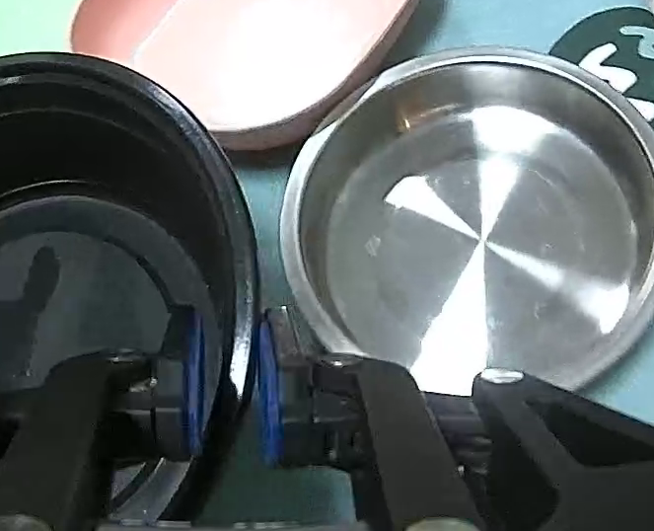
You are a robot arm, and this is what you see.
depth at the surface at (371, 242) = 24.4 centimeters.
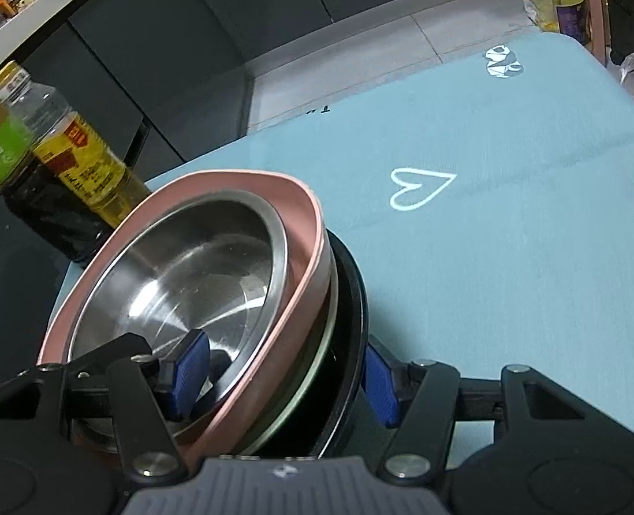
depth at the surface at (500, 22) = 121.2 centimeters.
